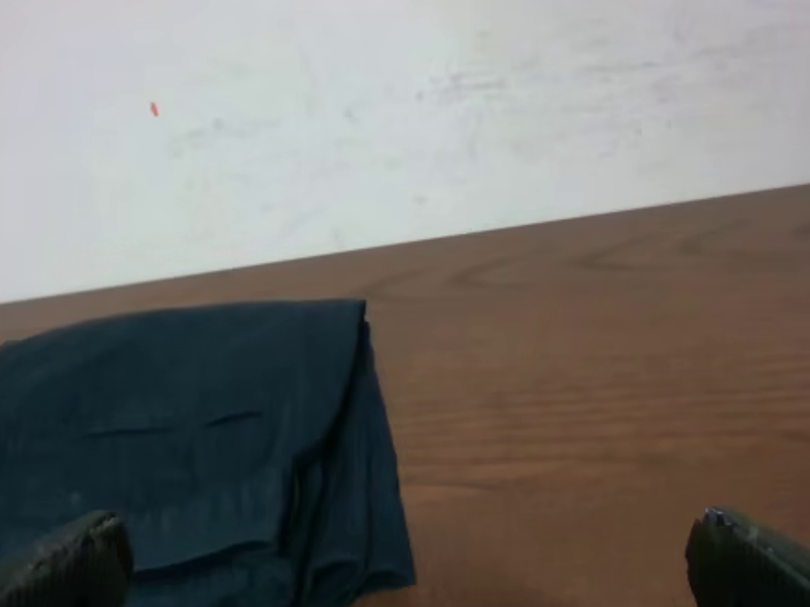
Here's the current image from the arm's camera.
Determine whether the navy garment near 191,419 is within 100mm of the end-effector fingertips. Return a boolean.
False
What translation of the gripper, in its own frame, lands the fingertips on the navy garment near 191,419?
119mm left, 111mm down, 193mm forward
